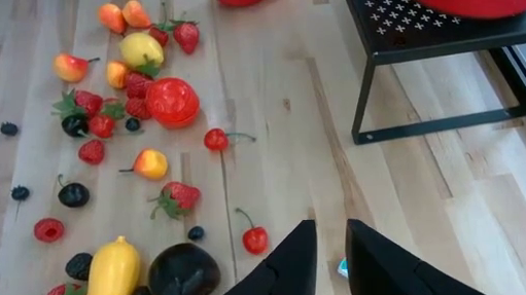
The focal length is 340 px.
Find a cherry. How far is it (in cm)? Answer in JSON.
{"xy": [255, 235], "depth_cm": 30.9}
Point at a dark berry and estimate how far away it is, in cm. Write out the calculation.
Position in the image: (76, 268)
Opposite edges: (75, 279), (80, 253)
Span in pixels = sqrt((80 - 75)**2 + (279 - 253)**2) = 26 px
Actual span ~ 2.3 cm
Distance from the camera = focal length * actual span / span in pixels = 340 * 2.3 / 26 = 30.1 cm
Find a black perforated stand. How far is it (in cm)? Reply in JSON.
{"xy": [408, 33], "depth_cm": 25.9}
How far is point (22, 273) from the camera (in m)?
0.308
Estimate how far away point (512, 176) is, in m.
0.357
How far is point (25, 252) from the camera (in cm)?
31.7
